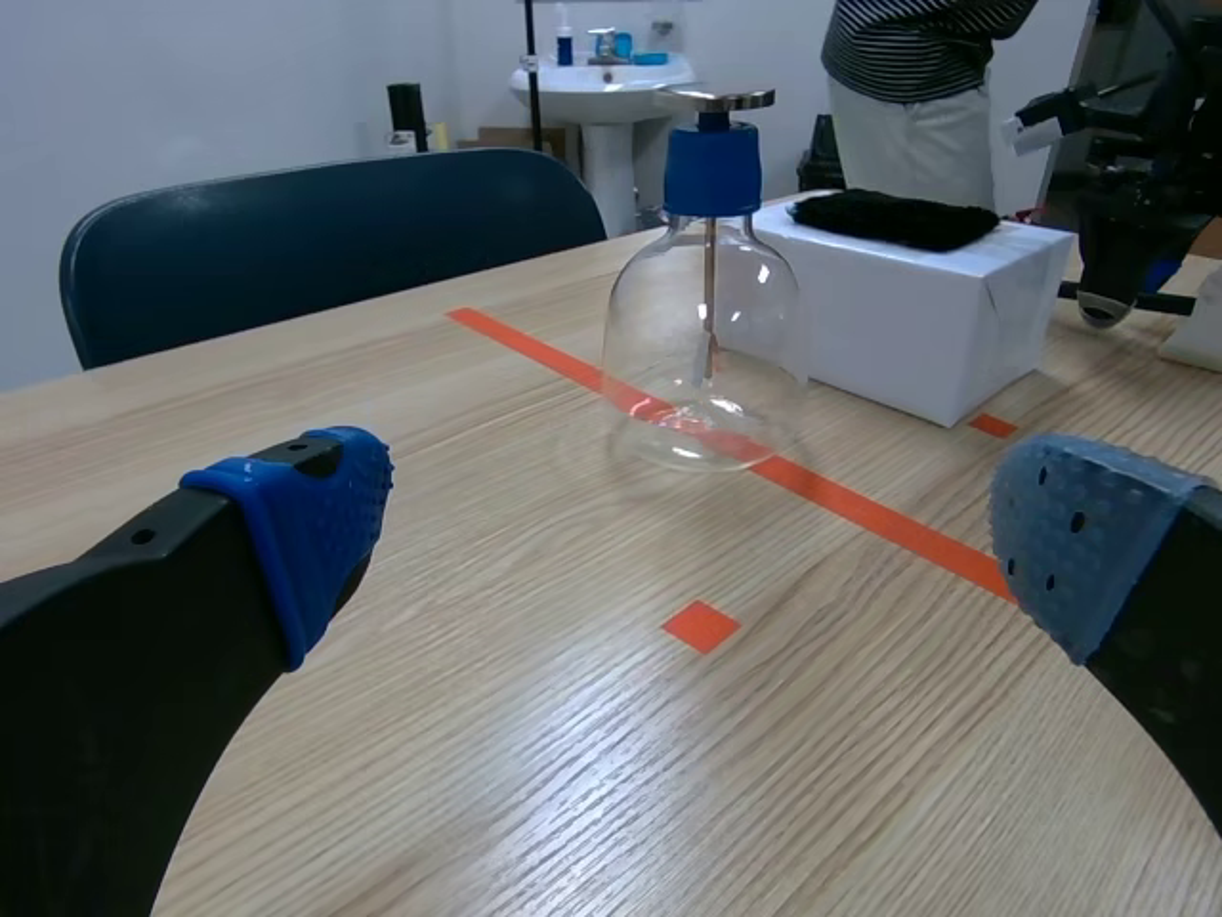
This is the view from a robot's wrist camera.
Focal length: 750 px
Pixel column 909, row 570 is 0.0 cm above the table.
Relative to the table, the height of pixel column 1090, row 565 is 12.4 cm.
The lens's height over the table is 17.9 cm.
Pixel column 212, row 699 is 11.7 cm above the table.
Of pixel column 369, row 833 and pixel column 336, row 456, pixel column 336, row 456 is higher.
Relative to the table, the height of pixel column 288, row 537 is 12.6 cm.
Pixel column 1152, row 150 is 11.7 cm above the table.
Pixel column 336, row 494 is 12.6 cm above the table.
